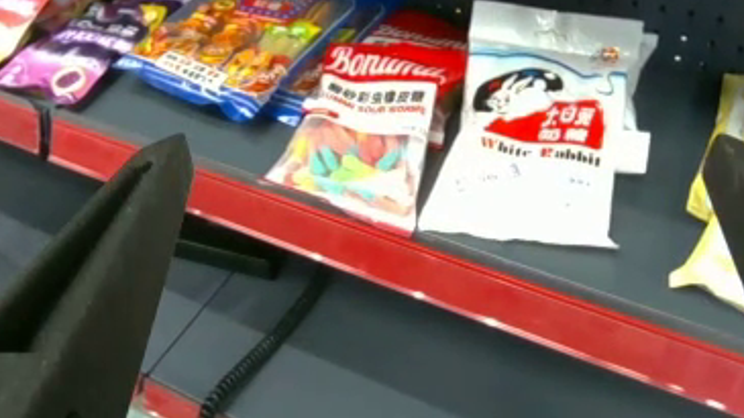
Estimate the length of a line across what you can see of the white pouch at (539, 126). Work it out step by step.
Physical size ≈ 11.7 cm
Endpoints: (464, 112), (616, 142)
Size in pixels = sqrt((616 - 464)^2 + (142 - 112)^2) = 155 px
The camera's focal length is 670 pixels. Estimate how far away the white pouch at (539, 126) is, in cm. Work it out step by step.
Depth = focal length * physical size / size in pixels = 670 * 11.7 / 155 = 50.6 cm
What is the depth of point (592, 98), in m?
0.518
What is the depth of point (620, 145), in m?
0.508
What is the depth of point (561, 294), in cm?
46.1
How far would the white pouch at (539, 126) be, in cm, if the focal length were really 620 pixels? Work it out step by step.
Depth = focal length * physical size / size in pixels = 620 * 11.7 / 155 = 46.8 cm
